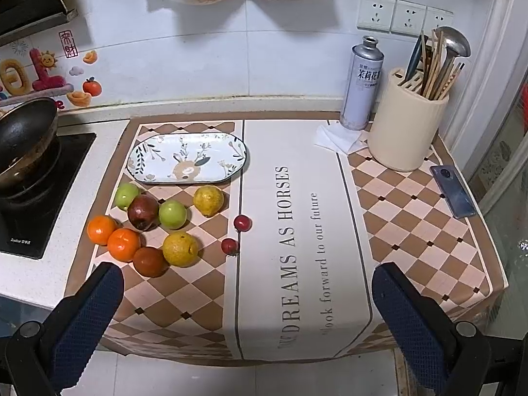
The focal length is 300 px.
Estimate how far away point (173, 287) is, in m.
0.492
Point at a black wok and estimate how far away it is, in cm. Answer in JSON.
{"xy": [10, 148], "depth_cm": 66.0}
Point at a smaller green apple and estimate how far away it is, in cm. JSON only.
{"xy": [172, 213], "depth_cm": 54.0}
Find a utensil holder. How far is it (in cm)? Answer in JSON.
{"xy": [407, 119], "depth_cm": 55.6}
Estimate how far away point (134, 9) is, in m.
0.593
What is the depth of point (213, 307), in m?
0.466
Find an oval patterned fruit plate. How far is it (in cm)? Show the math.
Position in the image: (210, 156)
Opposite edges: (127, 160), (246, 156)
Span in the image = sqrt((246 - 127)^2 + (160 - 156)^2) = 119 px
Actual span: about 28.3 cm
Depth = focal length * actual span / span in the image = 300 * 28.3 / 119 = 71.3 cm
